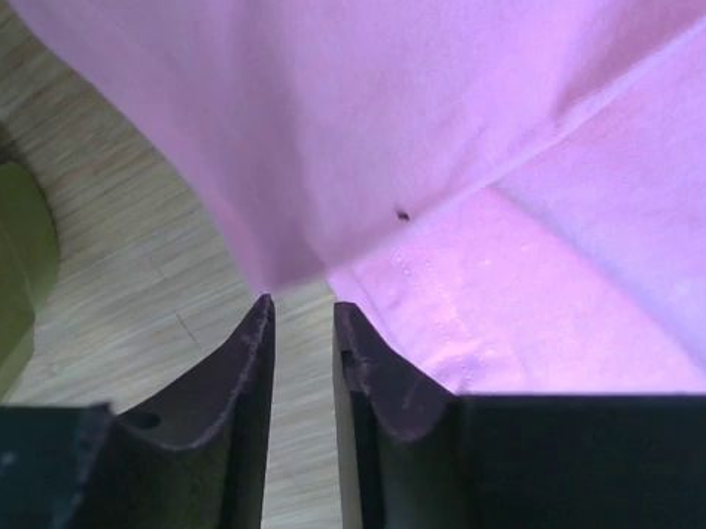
Operator: From this vantage point, how far off is the pink cloth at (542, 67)? Tell me briefly.
Robot: 137mm.
Operator: State the lateral offset of the pink cloth with respect to the gripper tips. Tell me briefly.
Robot: I'd say 56mm right.
